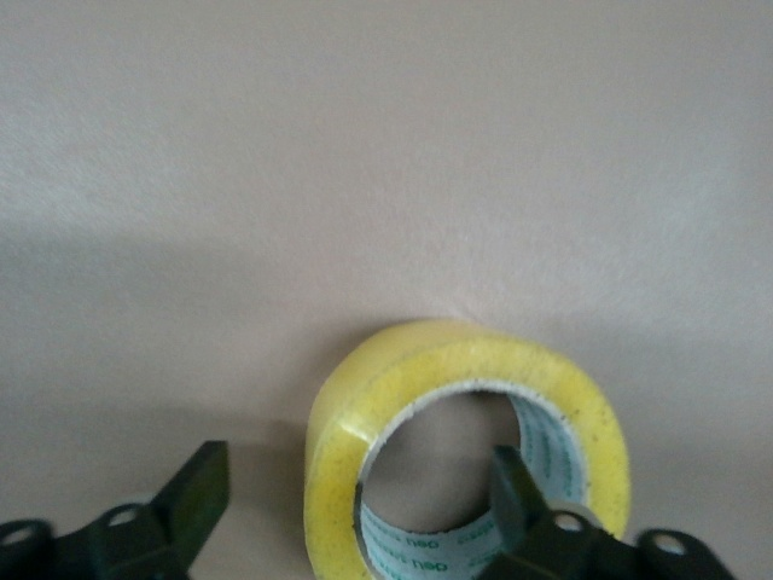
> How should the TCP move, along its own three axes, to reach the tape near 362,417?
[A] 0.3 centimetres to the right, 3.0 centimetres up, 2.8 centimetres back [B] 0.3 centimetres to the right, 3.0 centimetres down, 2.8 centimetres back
A
